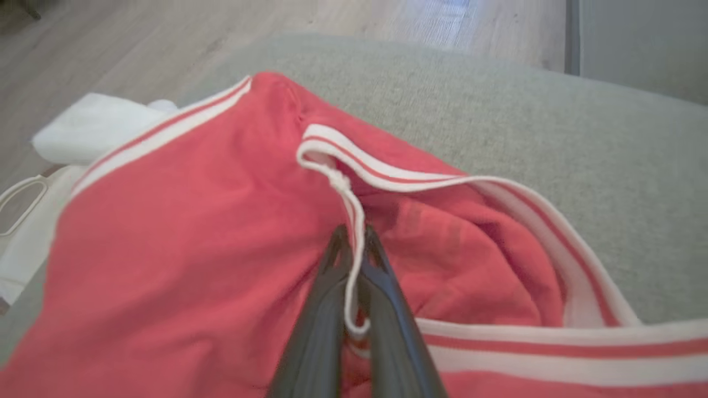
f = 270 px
the spot at pixel [388, 16] z distance from camera: 32 in
est. distance the spot at pixel [79, 88] to the spot at pixel [388, 16]: 37 in
distance from camera to the spot at pixel [480, 49]: 29 in
measured depth of the spot at pixel [66, 95]: 28 in
dist the spot at pixel [272, 26] to the spot at pixel [82, 40]: 25 in
